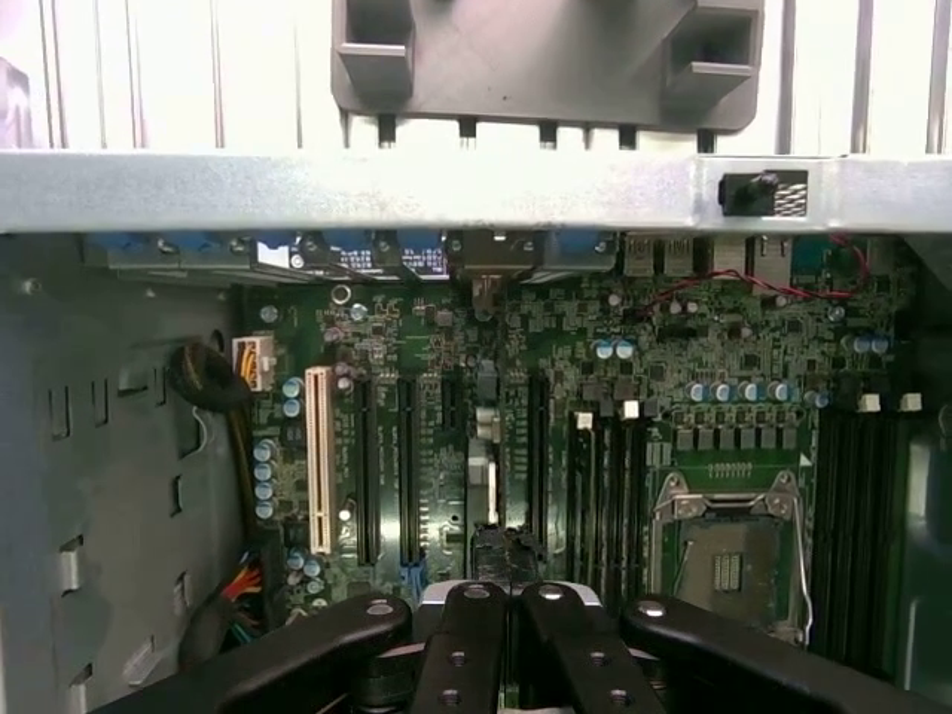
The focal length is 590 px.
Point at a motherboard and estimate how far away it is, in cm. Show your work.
Position in the image: (619, 409)
Edges: (255, 431), (818, 440)
Size in pixels = sqrt((818 - 255)^2 + (440 - 431)^2) = 563 px
Physical size ≈ 27.4 cm
Depth = focal length * physical size / size in pixels = 590 * 27.4 / 563 = 28.7 cm
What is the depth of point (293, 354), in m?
0.27
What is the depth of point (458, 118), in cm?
28.6
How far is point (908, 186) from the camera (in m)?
0.13
